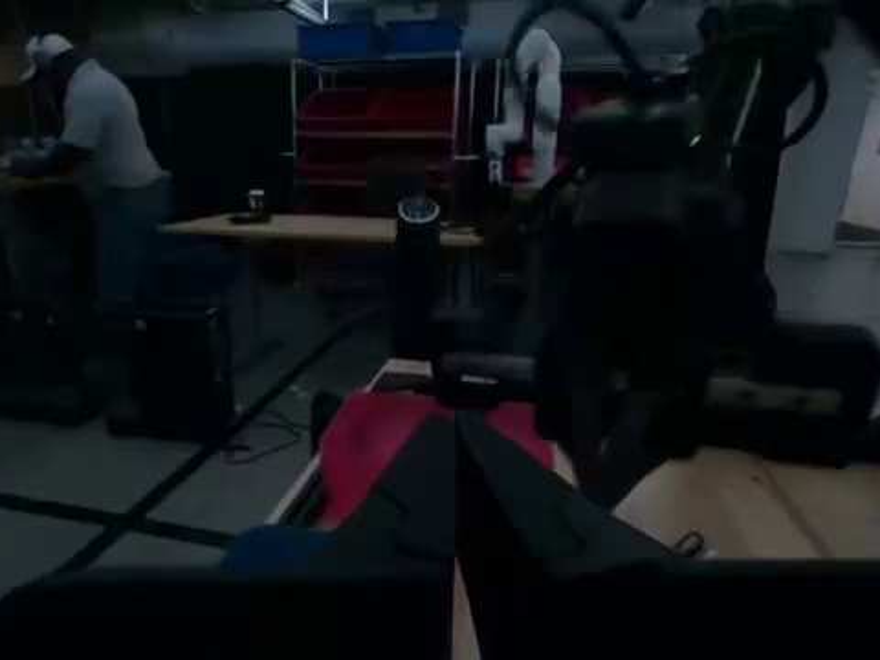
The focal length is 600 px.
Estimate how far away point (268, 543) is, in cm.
35.8
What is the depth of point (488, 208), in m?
2.851
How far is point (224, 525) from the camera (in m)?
1.881
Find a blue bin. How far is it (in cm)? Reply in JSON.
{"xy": [415, 35], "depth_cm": 352.5}
